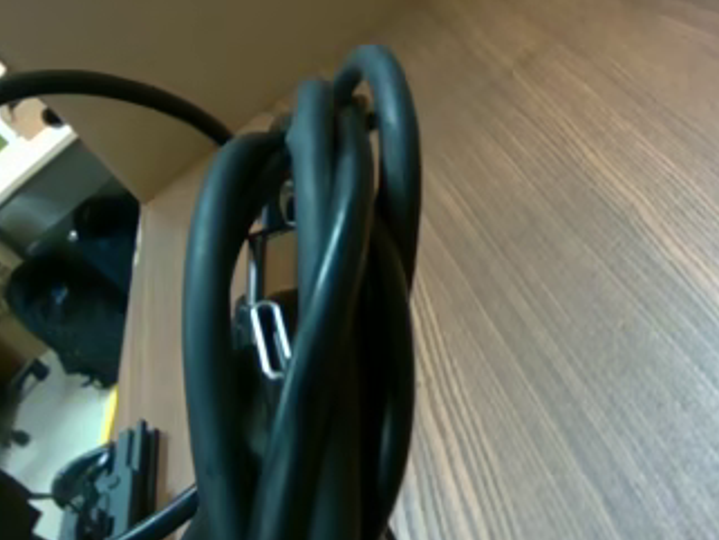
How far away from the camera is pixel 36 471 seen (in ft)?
7.347

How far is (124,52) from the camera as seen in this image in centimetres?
75.0

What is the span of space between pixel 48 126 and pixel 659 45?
176.8 centimetres

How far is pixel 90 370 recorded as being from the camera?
217.4cm

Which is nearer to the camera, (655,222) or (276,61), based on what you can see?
(655,222)

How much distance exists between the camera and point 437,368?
1.381 feet

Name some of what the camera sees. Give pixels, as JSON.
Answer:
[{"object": "strands", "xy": [303, 278]}]

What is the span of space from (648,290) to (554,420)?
3.15 inches

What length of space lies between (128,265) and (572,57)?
183.6cm

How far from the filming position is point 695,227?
0.379 meters

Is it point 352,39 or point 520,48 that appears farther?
point 352,39

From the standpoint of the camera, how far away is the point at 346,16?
0.770 metres

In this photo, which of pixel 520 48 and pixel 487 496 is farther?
pixel 520 48

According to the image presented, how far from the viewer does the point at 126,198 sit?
7.111 ft

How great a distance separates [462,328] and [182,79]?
0.496 meters

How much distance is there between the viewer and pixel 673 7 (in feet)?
1.628

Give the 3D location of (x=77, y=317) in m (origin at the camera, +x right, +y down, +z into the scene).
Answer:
(-0.832, 0.139, 2.079)

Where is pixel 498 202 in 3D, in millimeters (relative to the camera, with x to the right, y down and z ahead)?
(88, -44, 478)
